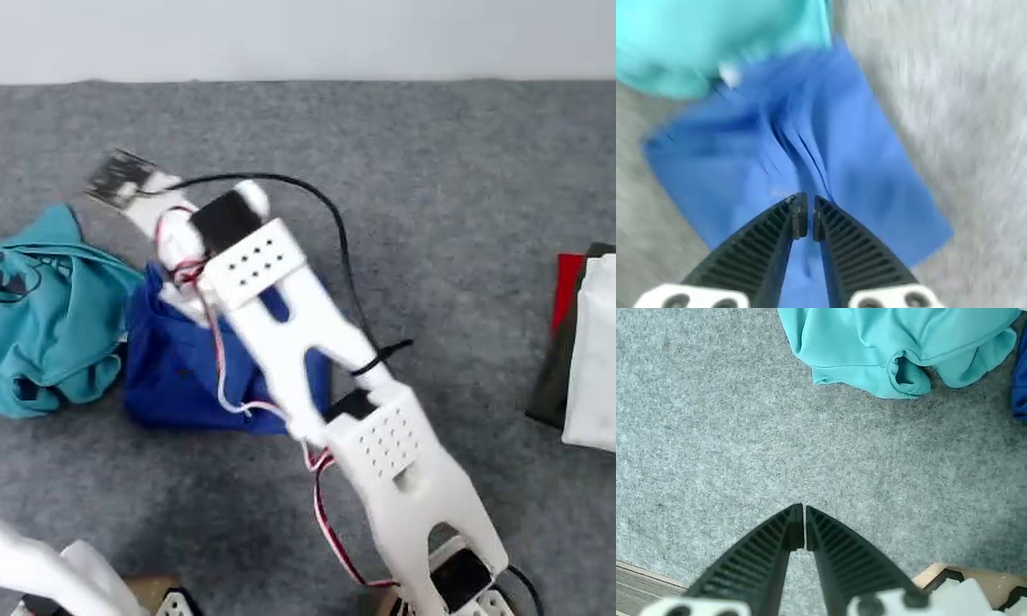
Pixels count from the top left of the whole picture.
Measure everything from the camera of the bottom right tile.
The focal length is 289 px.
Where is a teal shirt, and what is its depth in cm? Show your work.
Pixel: (893, 340)
Endpoints: (793, 353), (1010, 353)
Apparent size = 1010 - 793 = 217 px
Actual size ≈ 14.8 cm
Distance = focal length × actual size / apparent size = 289 × 14.8 / 217 = 19.7 cm
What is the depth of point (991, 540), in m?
0.23
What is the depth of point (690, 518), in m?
0.29
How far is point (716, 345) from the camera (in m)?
0.26
